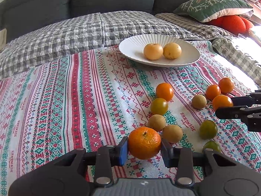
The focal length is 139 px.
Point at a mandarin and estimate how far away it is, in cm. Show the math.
Location: (144, 142)
Edge pixels: (144, 126), (144, 159)
Size in the image = 159 − 126 = 33 px
True size ≈ 3.5 cm
Depth = focal length × true size ÷ size in the image = 139 × 3.5 ÷ 33 = 14.7 cm
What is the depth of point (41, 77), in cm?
29.2
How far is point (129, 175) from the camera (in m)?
0.150
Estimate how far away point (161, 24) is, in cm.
45.8
